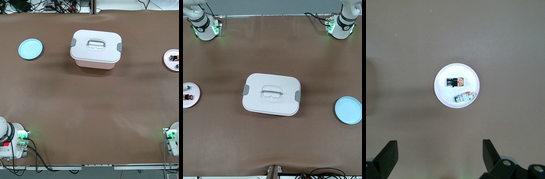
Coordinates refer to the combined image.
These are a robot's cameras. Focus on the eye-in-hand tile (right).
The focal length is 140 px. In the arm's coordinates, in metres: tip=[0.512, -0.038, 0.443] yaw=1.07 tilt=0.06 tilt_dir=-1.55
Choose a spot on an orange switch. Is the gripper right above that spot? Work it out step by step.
Orange switch: pixel (454, 81)
Where the gripper would land: (451, 88)
Gap right in the picture: about 0.014 m
Gap up in the picture: about 0.031 m
Picture right, in the arm's axes = (cos(yaw), sin(yaw)) = (cos(1.07), sin(1.07)) = (0.480, 0.877)
Picture up, in the arm's axes = (-sin(yaw), cos(yaw)) = (-0.877, 0.480)
Move = gap right * picture right + gap up * picture up = 0.014 * (0.480, 0.877) + 0.031 * (-0.877, 0.480) = (-0.020, 0.027) m
New position = tip + move = (0.512, -0.038) + (-0.020, 0.027) = (0.492, -0.011) m
Distance to move = sqrt((-0.020)^2 + 0.027^2) = 0.034 m
Lined up (within 0.02 m)? 0.034 >= 0.02, so no
